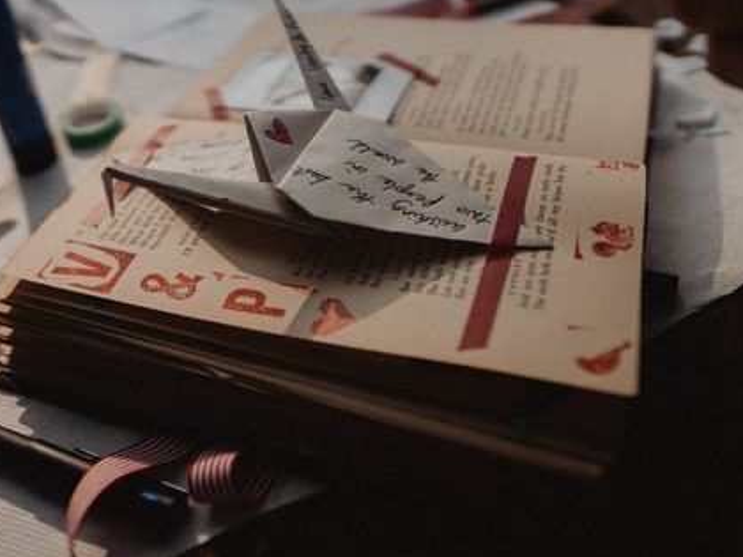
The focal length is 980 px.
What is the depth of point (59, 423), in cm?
28.8
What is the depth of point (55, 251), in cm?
29.1
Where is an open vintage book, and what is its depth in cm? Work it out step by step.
Pixel: (375, 289)
Edges: (4, 336), (641, 220)
Apparent size = sqrt((641 - 4)**2 + (336 - 220)**2) = 647 px
Physical size ~ 17.8 cm
Depth = focal length * physical size / apparent size = 980 * 17.8 / 647 = 27.0 cm
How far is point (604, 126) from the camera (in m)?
0.323
